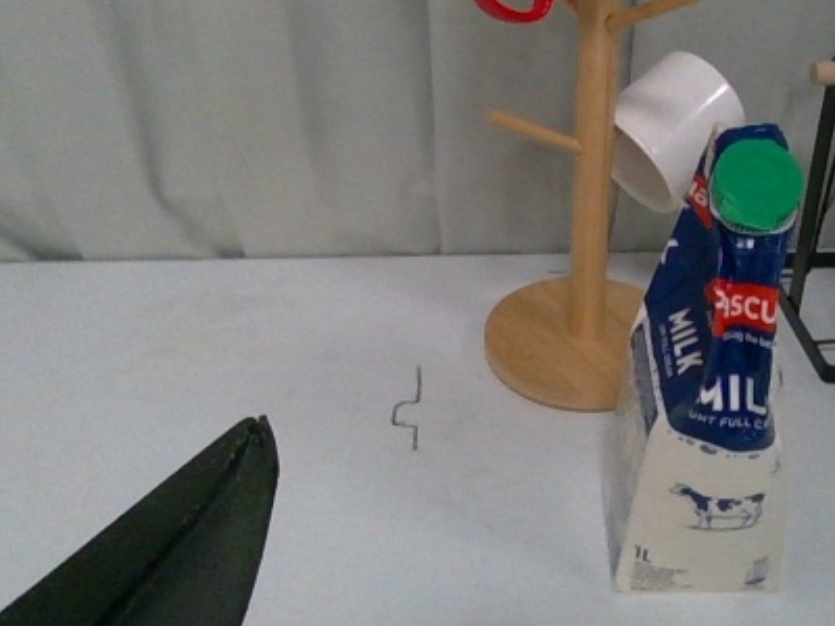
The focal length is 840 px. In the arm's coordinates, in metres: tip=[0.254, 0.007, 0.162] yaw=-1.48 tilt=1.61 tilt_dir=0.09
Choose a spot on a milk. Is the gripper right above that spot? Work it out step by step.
Milk: pixel (712, 387)
Going straight down, the gripper lands: below the picture
Error right in the picture ≈ 0.061 m
Error up in the picture ≈ 0.158 m
Picture right, in the arm's axes = (cos(yaw), sin(yaw)) = (cos(-1.48), sin(-1.48)) = (0.091, -0.996)
Picture up, in the arm's axes = (-sin(yaw), cos(yaw)) = (0.996, 0.091)
Move = error right · picture right + error up · picture up = 0.061 · (0.091, -0.996) + 0.158 · (0.996, 0.091) = (0.163, -0.046) m
New position = tip + move = (0.254, 0.007) + (0.163, -0.046) = (0.417, -0.039) m
Length of the move = √(0.163² + (-0.046)²) = 0.169 m
Lined up (within 0.02 m)? 0.169 ≥ 0.02, so no
